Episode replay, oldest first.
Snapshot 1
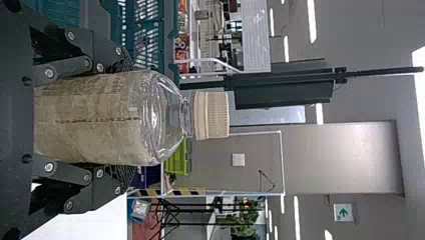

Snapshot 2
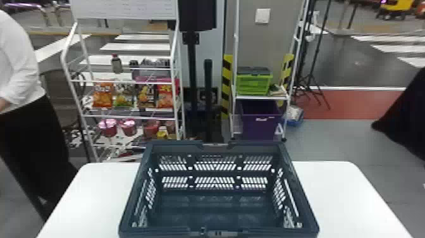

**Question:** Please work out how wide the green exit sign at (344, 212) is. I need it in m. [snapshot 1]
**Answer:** 0.24 m

